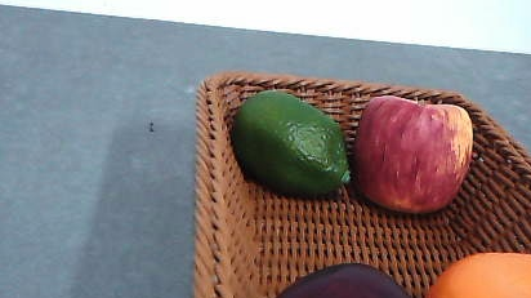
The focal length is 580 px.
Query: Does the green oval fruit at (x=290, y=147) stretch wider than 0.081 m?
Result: no
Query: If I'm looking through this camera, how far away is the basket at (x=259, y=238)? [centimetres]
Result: ~33.5 cm
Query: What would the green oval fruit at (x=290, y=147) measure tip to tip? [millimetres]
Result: ~79 mm
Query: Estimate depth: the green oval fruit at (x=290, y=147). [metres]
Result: ~0.348 m
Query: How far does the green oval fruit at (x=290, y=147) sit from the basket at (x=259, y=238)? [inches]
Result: ~2.3 in
